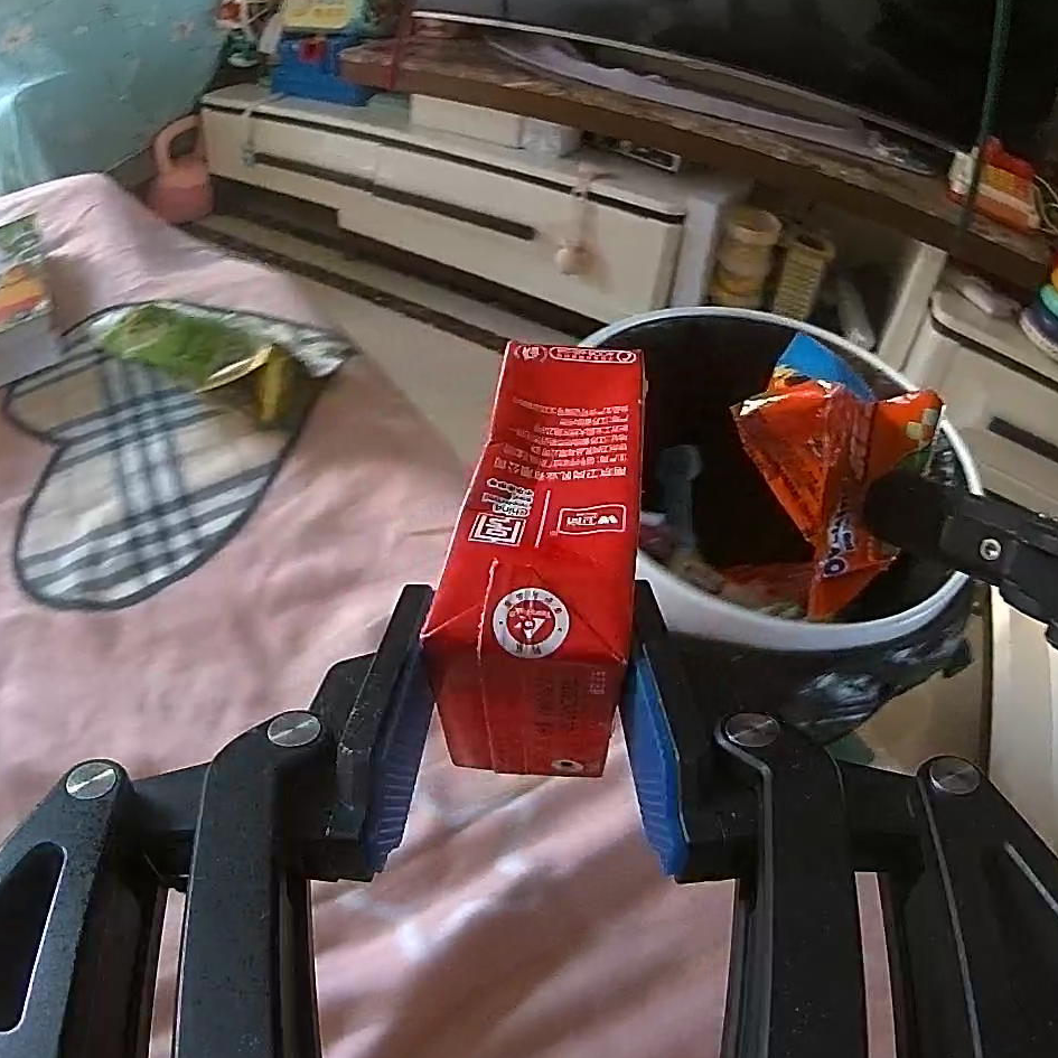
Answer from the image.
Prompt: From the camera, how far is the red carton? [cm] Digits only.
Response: 9.8

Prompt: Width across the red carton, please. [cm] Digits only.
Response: 2.9

